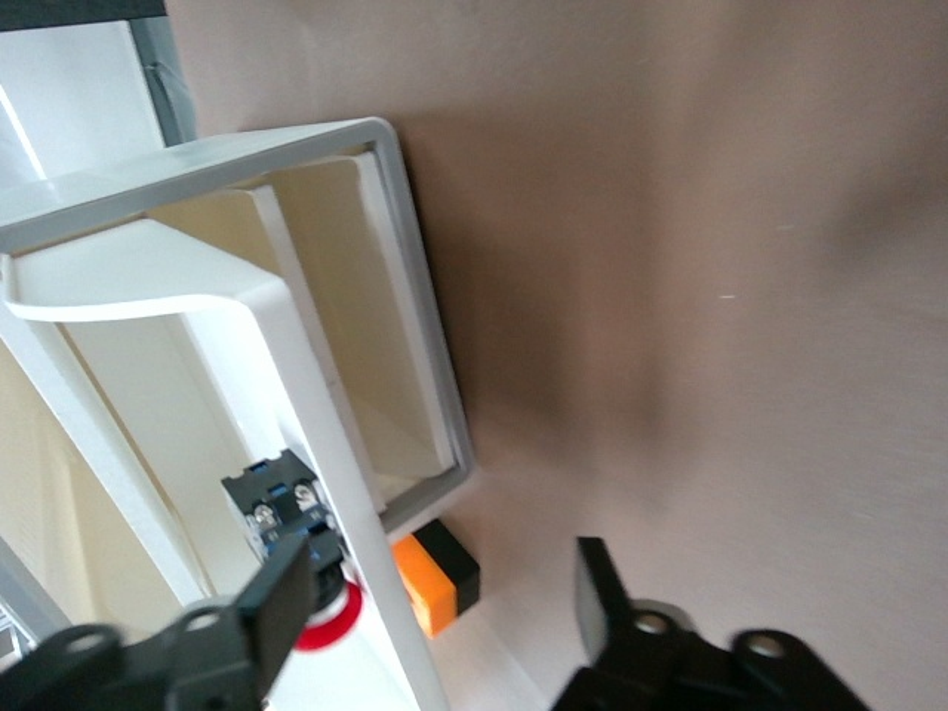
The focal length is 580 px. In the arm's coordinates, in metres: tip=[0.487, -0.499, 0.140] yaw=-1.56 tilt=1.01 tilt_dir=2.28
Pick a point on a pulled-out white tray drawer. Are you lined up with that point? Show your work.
Pulled-out white tray drawer: at (402, 296)
Spot straight below the gripper: (721, 371)
Gap right in the picture ≈ -0.218 m
Gap up in the picture ≈ -0.057 m (measured in the arm's xy plane; from this camera angle, the point appears above the landing spot)
Picture right, in the arm's axes = (cos(yaw), sin(yaw)) = (cos(-1.56), sin(-1.56)) = (0.011, -1.000)
Picture up, in the arm's axes = (-sin(yaw), cos(yaw)) = (1.000, 0.011)
Move = gap right × picture right + gap up × picture up = -0.218 × (0.011, -1.000) + (-0.057) × (1.000, 0.011) = (-0.059, 0.217) m
Goal = tip + move = (0.487, -0.499) + (-0.059, 0.217) = (0.428, -0.282) m
Length of the move = √((-0.059)² + 0.217²) = 0.225 m
Lined up (within 0.02 m)? 0.225 ≥ 0.02, so no
